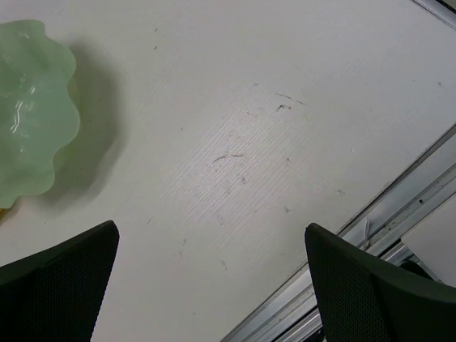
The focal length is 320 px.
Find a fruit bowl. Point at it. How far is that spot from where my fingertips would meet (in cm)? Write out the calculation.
Where the fingertips would meet: at (210, 229), depth ≈ 14.9 cm
Fruit bowl: at (21, 112), depth ≈ 44.6 cm
Forward = object depth − fingertip depth = 44.6 − 14.9 = 29.7 cm
Right of the fingertips ≈ -28.1 cm
Down from the fingertips ≈ -13.2 cm
Straight-line distance = √(forward² + right² + down²) = √(29.7² + (-28.1)² + (-13.2)²) = 43.0 cm
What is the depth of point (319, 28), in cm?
30.9
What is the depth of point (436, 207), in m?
0.28
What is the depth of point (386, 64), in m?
0.29
